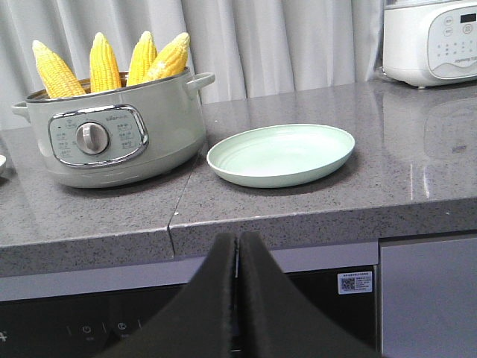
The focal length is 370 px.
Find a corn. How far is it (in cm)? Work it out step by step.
Position in the image: (104, 62)
Edge pixels: (90, 62), (116, 61)
Apparent size = √((116 − 90)² + (62 − 61)²) = 26 px
True size ≈ 4.3 cm
Depth = focal length × true size ÷ apparent size = 370 × 4.3 ÷ 26 = 61.2 cm
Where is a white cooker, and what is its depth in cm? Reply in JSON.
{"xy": [431, 42], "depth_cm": 71.9}
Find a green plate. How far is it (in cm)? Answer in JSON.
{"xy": [282, 154], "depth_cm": 53.5}
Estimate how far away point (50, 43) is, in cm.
97.3
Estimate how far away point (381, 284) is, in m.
0.44
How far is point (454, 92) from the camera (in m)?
0.73
